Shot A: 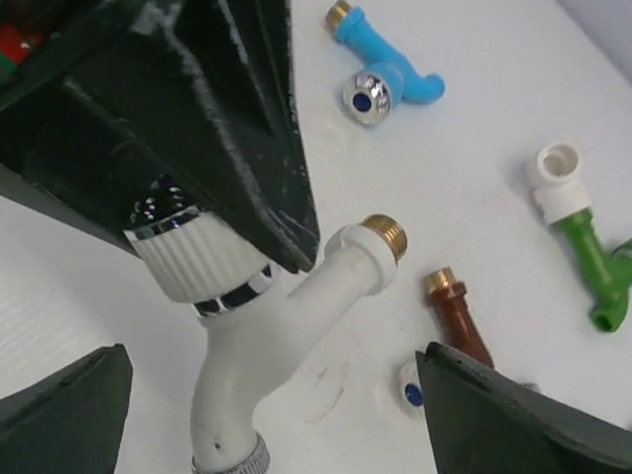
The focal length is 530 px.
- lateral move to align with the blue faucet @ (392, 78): right: 3.3 in
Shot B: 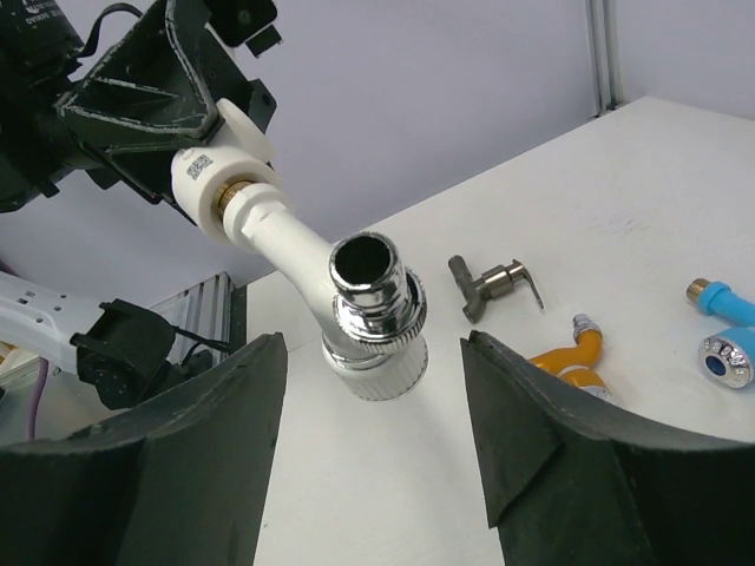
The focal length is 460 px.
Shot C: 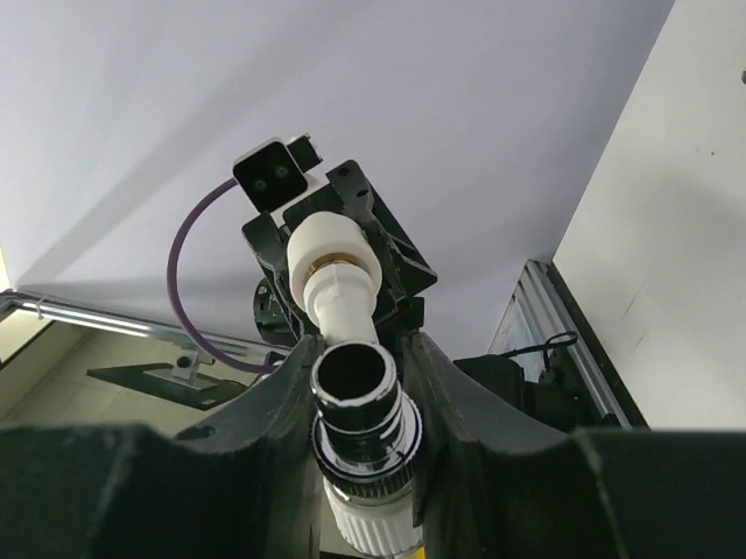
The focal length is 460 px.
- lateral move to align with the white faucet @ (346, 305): left: 0.3 in
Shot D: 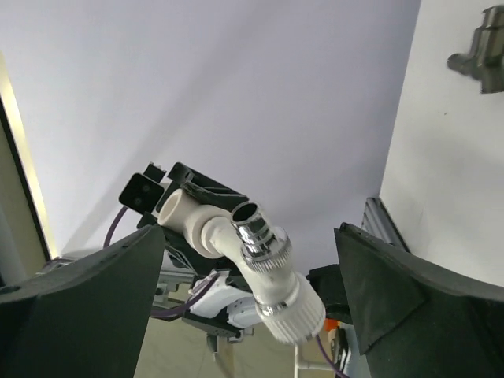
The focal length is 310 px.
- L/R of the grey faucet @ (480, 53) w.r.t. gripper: right
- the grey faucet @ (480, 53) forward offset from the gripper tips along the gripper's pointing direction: 8.9 in
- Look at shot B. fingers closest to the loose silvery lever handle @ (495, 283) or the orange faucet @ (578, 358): the orange faucet
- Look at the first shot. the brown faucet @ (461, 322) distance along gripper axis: 5.1 in
